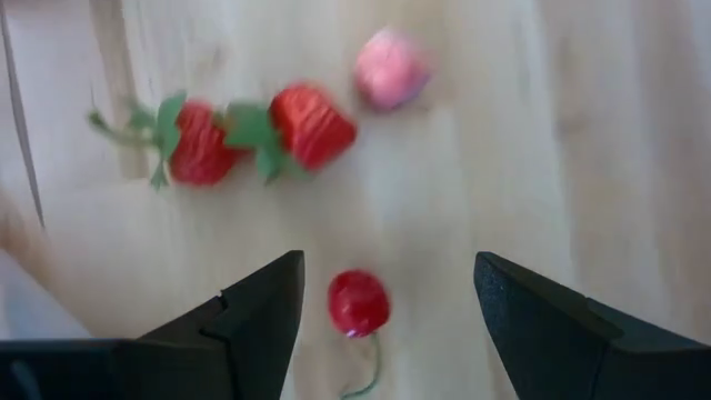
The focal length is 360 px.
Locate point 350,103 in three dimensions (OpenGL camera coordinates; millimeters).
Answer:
(-4, 43, -154)

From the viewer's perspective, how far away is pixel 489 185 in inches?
6.41

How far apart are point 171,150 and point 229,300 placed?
0.075 meters

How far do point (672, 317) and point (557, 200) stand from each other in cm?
8.3

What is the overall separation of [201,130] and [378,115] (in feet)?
0.235

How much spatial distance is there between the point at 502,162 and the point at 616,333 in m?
0.113

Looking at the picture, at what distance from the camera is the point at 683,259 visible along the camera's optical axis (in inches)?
6.84

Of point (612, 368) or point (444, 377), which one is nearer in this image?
point (612, 368)

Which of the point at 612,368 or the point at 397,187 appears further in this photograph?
the point at 397,187

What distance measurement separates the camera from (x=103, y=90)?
146 millimetres

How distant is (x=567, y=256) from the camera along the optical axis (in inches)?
6.59

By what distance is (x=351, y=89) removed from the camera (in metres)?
0.154

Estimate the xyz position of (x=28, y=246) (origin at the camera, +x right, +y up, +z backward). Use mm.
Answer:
(-134, -17, -145)

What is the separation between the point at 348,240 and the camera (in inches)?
6.18

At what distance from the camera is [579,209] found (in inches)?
6.61

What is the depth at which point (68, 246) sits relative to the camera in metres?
0.146

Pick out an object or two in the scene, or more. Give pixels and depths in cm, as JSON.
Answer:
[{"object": "pink fruit", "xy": [391, 68], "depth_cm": 13.9}, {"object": "small red stemmed fruit", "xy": [358, 302], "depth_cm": 14.4}]
